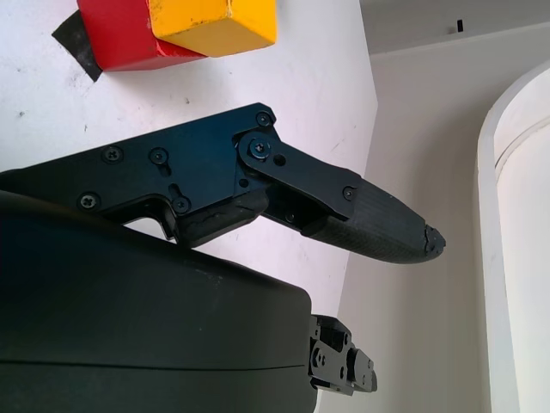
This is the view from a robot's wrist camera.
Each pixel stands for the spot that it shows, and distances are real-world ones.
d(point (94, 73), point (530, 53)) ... 165.1 centimetres.
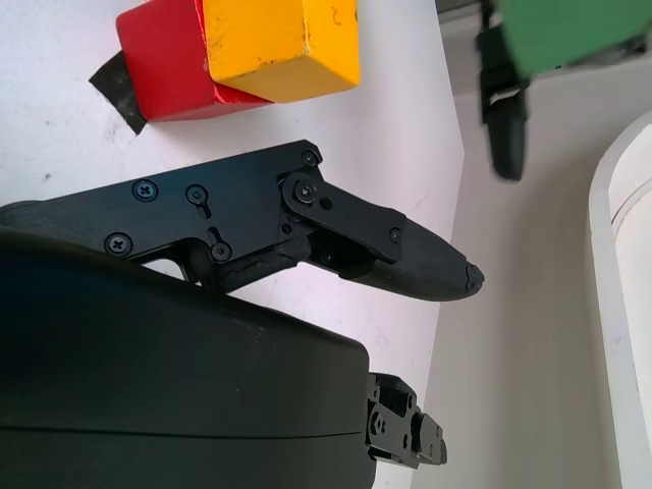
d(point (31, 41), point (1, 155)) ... 4.6 centimetres.
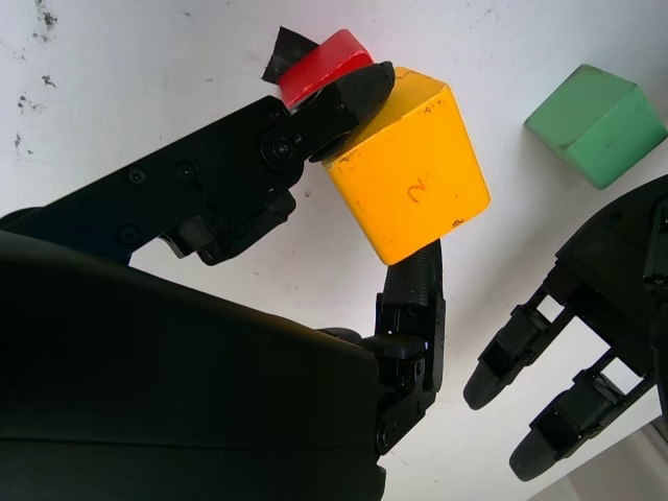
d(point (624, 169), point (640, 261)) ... 6.8 centimetres.
